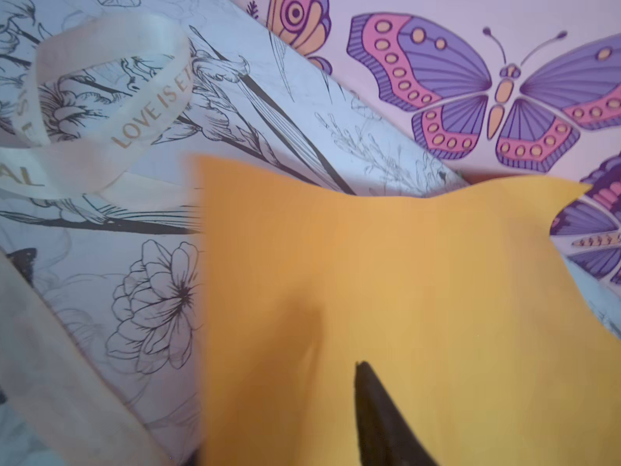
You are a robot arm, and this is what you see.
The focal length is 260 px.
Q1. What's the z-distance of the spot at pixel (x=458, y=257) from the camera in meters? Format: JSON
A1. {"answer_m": 0.23}

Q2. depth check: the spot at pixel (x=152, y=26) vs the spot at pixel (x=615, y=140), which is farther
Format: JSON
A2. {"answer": "spot at pixel (x=615, y=140)"}

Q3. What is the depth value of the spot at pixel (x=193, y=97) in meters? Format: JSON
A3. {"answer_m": 0.19}

